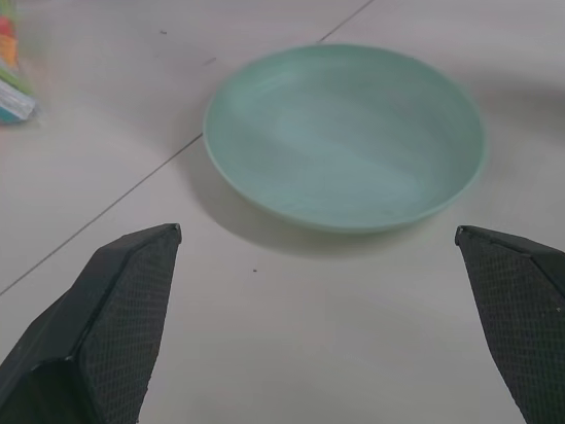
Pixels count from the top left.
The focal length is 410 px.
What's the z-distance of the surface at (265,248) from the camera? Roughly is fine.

The depth is 25 centimetres.

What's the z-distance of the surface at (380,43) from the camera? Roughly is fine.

The depth is 39 centimetres.

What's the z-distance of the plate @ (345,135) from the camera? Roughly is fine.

The depth is 30 centimetres.

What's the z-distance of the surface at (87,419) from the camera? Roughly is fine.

The depth is 6 centimetres.

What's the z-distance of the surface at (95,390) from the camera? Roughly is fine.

The depth is 6 centimetres.

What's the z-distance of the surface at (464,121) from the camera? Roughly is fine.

The depth is 29 centimetres.

